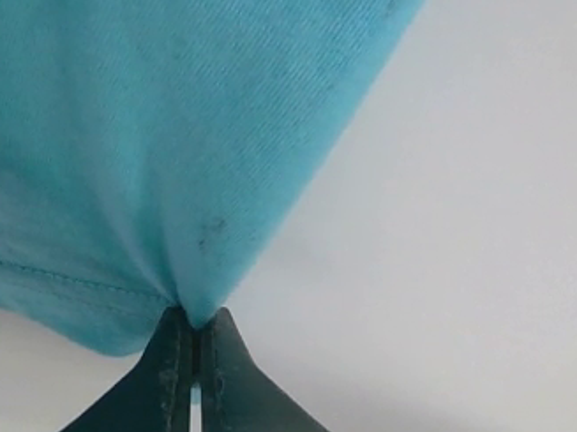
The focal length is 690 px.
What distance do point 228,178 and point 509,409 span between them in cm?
12.3

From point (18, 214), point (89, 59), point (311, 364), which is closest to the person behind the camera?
point (89, 59)

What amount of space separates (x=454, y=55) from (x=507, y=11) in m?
0.010

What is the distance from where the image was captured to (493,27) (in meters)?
0.115

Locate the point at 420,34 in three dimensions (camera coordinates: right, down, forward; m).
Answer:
(0.021, -0.030, 0.116)

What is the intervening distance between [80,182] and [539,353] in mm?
123

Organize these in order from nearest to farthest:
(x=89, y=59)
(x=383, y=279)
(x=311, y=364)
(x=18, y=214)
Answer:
1. (x=89, y=59)
2. (x=18, y=214)
3. (x=383, y=279)
4. (x=311, y=364)

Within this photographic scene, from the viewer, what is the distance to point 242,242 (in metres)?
0.136

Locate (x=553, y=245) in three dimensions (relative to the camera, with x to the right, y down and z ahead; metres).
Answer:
(0.055, 0.006, 0.152)

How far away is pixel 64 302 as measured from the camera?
0.155 m

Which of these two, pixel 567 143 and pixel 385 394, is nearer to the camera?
pixel 567 143

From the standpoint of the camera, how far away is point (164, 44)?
11.2cm

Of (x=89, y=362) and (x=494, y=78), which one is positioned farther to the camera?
(x=89, y=362)

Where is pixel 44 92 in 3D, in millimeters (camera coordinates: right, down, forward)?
(-44, -22, 119)

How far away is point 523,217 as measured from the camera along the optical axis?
0.478ft

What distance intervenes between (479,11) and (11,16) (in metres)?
0.076

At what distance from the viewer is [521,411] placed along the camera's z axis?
204 millimetres

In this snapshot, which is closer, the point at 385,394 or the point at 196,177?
the point at 196,177

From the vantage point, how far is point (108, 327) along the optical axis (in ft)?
0.520

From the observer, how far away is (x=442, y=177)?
136mm

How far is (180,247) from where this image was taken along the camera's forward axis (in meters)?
0.134

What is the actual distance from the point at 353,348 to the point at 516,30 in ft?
0.294
